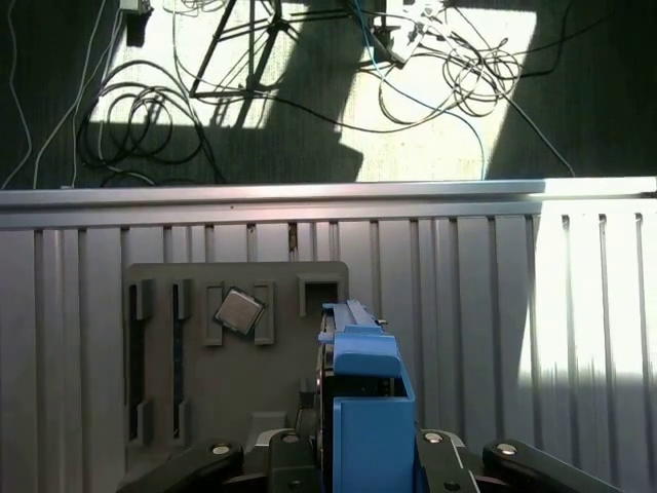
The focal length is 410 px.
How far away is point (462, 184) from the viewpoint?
15.99 inches

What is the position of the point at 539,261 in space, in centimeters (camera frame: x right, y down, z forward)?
(21.5, 1.0, 41.2)

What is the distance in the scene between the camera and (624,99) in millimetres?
1300

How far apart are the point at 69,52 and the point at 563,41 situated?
60.76 inches

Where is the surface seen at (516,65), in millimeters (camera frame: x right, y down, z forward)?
(605, -600, 1292)

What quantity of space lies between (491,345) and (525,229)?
0.123 meters

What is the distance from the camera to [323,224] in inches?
15.66

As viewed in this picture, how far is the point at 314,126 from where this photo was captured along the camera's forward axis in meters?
1.251

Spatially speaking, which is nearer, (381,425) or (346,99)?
(381,425)

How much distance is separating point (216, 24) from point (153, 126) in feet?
1.214

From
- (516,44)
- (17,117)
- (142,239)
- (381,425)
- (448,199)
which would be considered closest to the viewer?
(381,425)

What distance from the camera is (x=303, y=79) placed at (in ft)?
4.101

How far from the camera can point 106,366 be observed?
380 millimetres

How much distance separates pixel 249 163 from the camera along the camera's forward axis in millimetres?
1233

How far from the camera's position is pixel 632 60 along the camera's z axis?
130.4 cm

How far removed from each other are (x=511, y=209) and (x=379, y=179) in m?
0.876

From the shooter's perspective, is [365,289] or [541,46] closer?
[365,289]

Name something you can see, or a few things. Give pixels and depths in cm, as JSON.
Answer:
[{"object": "grey slotted fixture", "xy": [186, 361], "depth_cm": 37.4}, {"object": "ribbed metal table", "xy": [494, 308], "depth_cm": 40.7}, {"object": "disk", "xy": [360, 395], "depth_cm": 11.0}, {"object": "square processor chip", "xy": [237, 310], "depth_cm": 36.9}]
